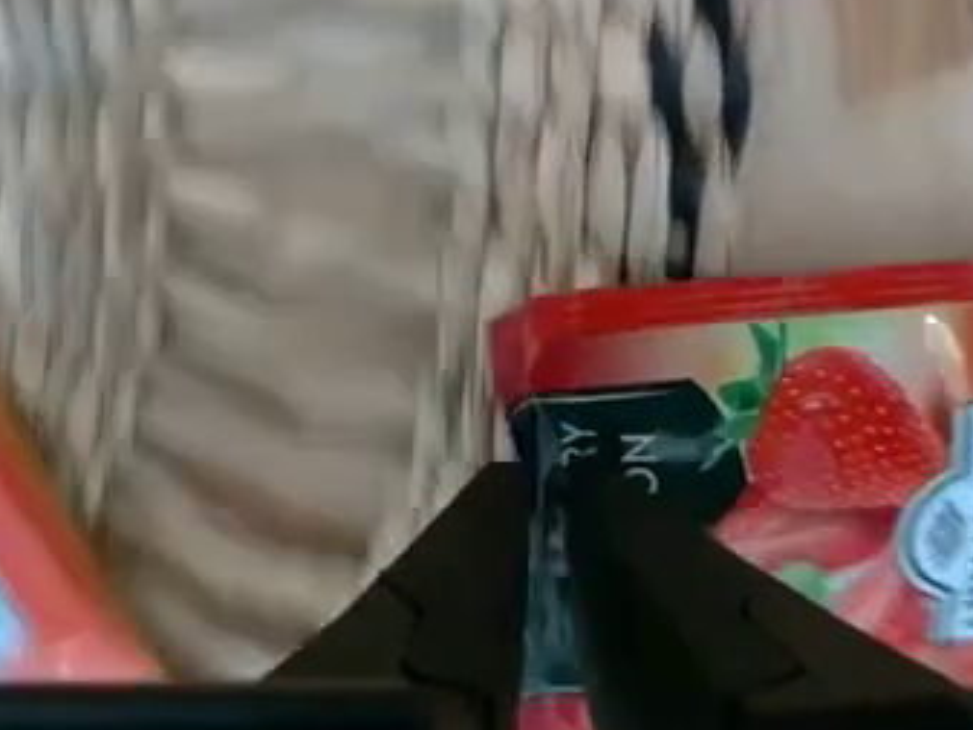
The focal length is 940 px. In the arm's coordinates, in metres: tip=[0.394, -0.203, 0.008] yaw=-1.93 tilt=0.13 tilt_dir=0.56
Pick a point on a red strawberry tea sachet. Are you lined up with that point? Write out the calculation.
Red strawberry tea sachet: pixel (841, 486)
Going straight down, the gripper lands at: (551, 489)
Error right in the picture ≈ 0.031 m
Error up in the picture ≈ 0.004 m
Picture right, in the arm's axes = (cos(yaw), sin(yaw)) = (cos(-1.93), sin(-1.93)) = (-0.352, -0.936)
Picture up, in the arm's axes = (-sin(yaw), cos(yaw)) = (0.936, -0.352)
Move = error right × picture right + error up × picture up = 0.031 × (-0.352, -0.936) + 0.004 × (0.936, -0.352) = (-0.007, -0.030) m
New position = tip + move = (0.394, -0.203) + (-0.007, -0.030) = (0.387, -0.233) m
Distance to move = √((-0.007)² + (-0.030)²) = 0.031 m
Lined up (within 0.02 m)? 0.031 ≥ 0.02, so no
